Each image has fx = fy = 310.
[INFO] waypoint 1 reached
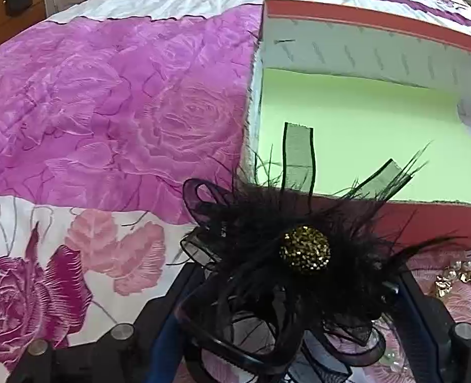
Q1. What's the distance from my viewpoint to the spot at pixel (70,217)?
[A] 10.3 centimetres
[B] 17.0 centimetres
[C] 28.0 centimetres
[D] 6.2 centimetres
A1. [B] 17.0 centimetres

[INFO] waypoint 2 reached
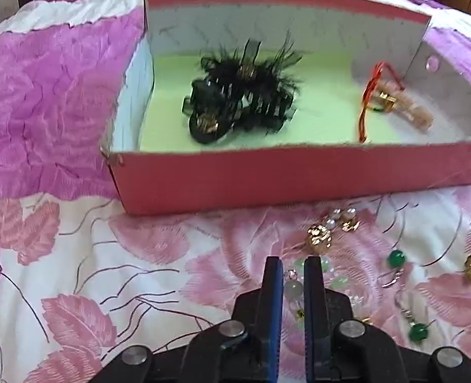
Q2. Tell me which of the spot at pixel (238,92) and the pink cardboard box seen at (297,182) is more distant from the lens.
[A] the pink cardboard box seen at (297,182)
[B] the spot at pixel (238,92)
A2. [B] the spot at pixel (238,92)

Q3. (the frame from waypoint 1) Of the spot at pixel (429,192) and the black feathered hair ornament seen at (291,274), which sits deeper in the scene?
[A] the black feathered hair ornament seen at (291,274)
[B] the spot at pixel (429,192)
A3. [B] the spot at pixel (429,192)

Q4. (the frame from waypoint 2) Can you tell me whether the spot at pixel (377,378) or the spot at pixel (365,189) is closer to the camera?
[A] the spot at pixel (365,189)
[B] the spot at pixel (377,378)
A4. [B] the spot at pixel (377,378)

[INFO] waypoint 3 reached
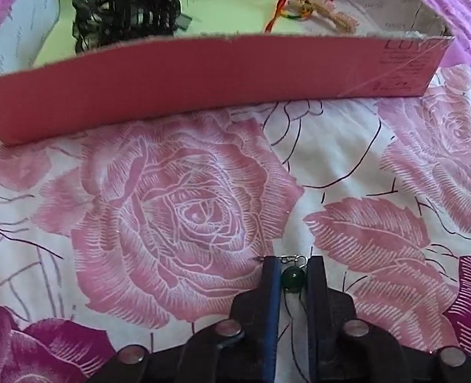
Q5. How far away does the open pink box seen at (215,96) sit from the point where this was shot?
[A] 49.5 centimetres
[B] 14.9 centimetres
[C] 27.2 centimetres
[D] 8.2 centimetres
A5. [B] 14.9 centimetres

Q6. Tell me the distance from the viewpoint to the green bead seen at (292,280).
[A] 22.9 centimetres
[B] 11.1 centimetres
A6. [B] 11.1 centimetres

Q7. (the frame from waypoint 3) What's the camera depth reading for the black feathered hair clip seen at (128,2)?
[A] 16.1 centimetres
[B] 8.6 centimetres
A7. [A] 16.1 centimetres

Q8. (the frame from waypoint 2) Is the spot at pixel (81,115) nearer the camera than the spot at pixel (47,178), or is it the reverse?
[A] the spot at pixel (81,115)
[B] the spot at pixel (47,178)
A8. [B] the spot at pixel (47,178)

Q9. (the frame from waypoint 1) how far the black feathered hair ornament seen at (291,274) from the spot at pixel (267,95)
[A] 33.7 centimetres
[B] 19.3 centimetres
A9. [B] 19.3 centimetres

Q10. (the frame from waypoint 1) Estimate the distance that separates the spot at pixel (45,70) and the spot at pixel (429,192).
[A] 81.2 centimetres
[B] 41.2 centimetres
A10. [B] 41.2 centimetres

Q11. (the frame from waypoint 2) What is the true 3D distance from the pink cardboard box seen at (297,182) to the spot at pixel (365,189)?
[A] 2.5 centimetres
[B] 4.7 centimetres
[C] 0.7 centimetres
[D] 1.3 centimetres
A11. [B] 4.7 centimetres

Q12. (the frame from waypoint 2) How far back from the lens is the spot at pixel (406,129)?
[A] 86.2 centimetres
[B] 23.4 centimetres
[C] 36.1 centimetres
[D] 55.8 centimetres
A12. [B] 23.4 centimetres

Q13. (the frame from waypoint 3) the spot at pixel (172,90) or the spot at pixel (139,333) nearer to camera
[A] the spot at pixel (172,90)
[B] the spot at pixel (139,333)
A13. [B] the spot at pixel (139,333)

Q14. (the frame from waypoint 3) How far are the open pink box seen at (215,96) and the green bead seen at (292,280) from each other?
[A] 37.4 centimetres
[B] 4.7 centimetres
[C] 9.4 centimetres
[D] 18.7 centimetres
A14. [C] 9.4 centimetres

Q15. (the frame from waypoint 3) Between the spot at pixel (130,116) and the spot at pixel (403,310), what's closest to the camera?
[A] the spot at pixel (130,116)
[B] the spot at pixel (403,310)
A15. [B] the spot at pixel (403,310)

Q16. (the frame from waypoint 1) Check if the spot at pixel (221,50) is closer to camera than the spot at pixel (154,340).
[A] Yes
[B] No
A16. [B] No

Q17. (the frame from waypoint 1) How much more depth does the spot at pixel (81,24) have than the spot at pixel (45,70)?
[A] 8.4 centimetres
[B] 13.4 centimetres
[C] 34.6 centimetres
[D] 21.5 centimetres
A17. [B] 13.4 centimetres

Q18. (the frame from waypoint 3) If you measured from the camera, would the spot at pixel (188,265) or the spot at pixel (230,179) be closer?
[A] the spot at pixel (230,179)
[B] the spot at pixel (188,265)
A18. [B] the spot at pixel (188,265)

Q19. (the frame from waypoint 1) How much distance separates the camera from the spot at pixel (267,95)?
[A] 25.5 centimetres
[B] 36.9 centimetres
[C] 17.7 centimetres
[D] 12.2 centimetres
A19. [A] 25.5 centimetres

